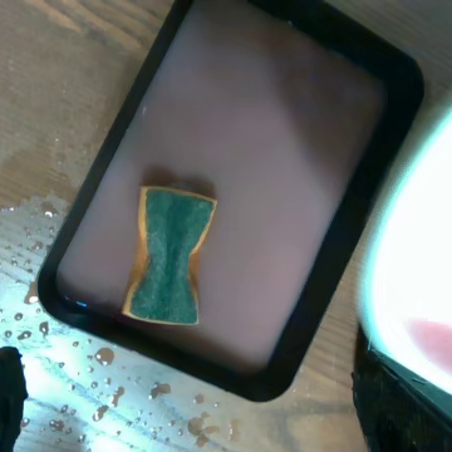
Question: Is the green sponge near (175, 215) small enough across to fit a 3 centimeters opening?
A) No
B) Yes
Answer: A

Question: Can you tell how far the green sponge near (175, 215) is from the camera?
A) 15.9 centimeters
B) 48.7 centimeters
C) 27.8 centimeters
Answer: C

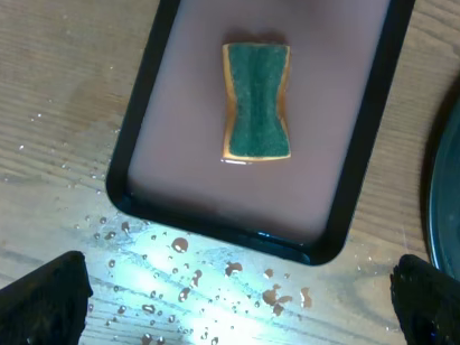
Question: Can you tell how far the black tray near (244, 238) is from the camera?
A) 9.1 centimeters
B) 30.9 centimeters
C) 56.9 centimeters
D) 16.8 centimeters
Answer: B

